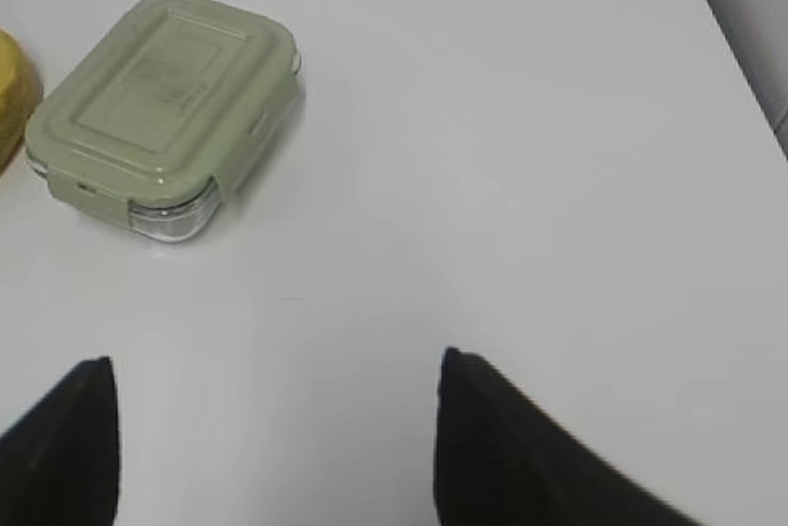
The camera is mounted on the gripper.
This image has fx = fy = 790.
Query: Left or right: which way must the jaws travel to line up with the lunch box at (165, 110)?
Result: Left.
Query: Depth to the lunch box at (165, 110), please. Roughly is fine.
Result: 398 mm.
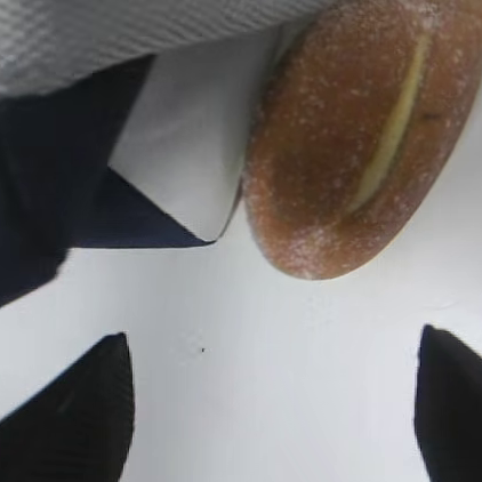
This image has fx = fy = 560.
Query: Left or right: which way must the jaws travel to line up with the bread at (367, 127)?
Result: Right.
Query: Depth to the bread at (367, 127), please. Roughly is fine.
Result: 172 mm.
